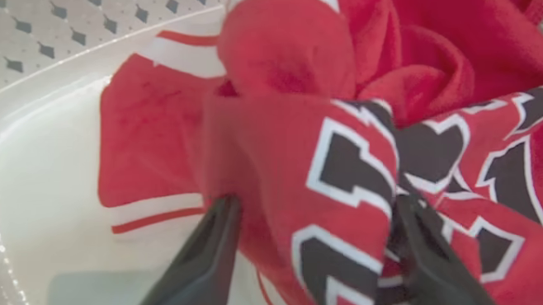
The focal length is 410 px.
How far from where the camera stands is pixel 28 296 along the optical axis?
7.13 inches

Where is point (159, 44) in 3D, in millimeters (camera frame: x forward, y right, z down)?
(174, -44, -44)

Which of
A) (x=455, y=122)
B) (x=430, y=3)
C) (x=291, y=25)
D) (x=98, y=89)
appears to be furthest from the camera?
(x=98, y=89)

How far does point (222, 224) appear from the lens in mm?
93

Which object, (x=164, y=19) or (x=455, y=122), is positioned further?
(x=164, y=19)

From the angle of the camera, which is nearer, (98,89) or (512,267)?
(512,267)

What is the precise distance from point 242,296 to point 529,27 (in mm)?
161

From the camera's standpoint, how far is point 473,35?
0.462 feet

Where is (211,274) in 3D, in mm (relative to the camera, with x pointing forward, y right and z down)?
(81, -12, 24)

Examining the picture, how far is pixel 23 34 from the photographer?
0.147m

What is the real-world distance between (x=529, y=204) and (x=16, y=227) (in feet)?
0.679

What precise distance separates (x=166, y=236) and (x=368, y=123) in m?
0.135

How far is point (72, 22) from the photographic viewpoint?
0.500 ft

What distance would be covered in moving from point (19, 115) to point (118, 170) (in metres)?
0.046

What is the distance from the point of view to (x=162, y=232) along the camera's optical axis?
194 millimetres

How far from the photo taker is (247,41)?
97 mm

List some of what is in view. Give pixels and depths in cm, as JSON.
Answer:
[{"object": "red jersey", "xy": [487, 42], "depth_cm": 13.8}]

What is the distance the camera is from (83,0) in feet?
0.472
